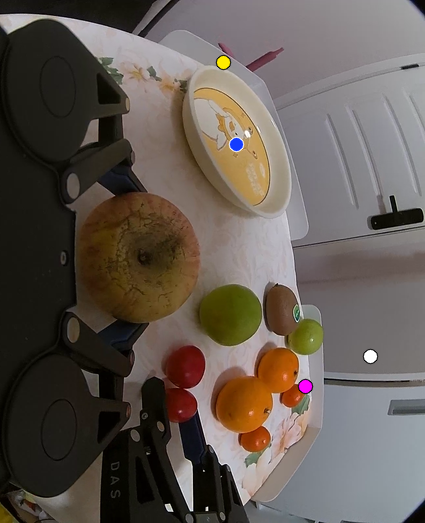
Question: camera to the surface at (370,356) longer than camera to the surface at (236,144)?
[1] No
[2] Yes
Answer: 2

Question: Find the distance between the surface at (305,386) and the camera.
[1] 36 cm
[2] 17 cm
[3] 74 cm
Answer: 1

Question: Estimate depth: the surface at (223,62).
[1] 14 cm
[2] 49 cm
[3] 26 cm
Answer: 3

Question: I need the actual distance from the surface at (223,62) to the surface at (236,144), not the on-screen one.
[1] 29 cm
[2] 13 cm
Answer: 2

